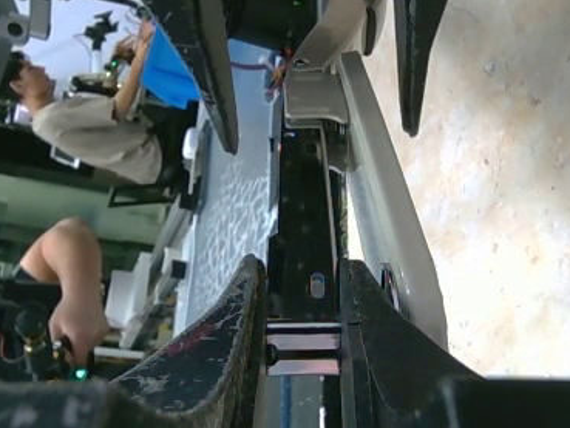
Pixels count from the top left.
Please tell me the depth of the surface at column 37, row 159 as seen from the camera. Approximately 523.7 cm.
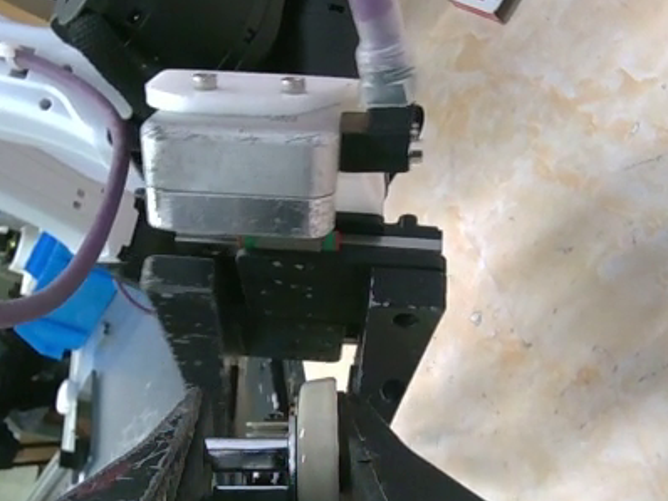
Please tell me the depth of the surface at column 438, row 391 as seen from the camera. Approximately 39.4 cm.
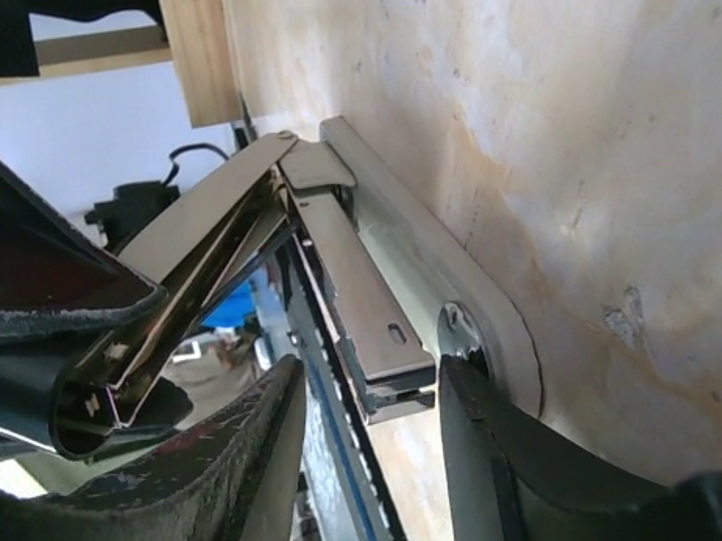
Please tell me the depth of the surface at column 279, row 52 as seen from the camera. Approximately 33.5 cm.
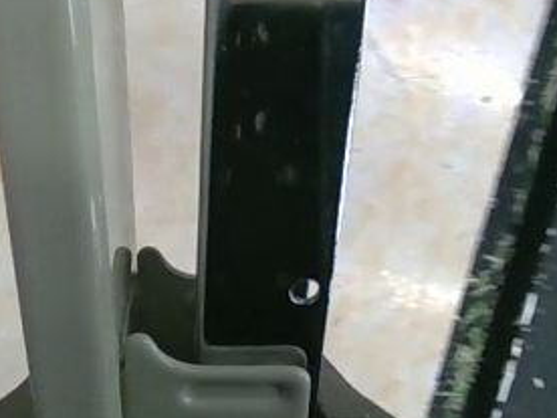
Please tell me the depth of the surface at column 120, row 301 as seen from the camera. Approximately 8.2 cm.
